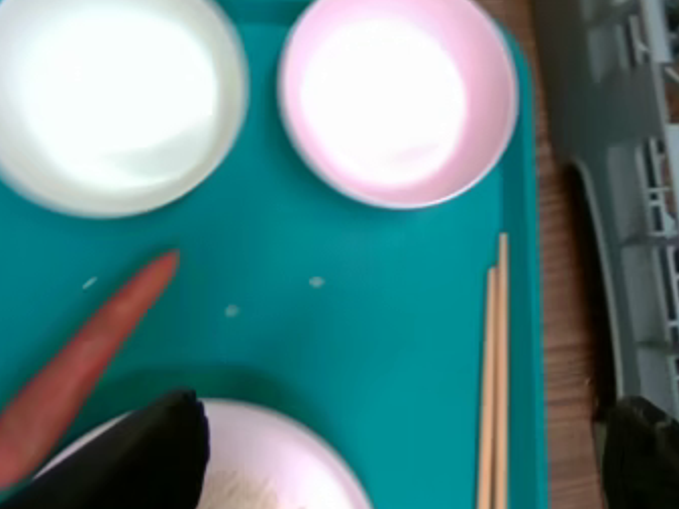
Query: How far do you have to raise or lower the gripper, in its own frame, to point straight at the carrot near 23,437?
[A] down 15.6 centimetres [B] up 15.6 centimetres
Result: A
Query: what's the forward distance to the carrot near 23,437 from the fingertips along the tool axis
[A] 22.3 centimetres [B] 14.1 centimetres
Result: B
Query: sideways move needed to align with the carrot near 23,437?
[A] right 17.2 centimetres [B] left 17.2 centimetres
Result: B
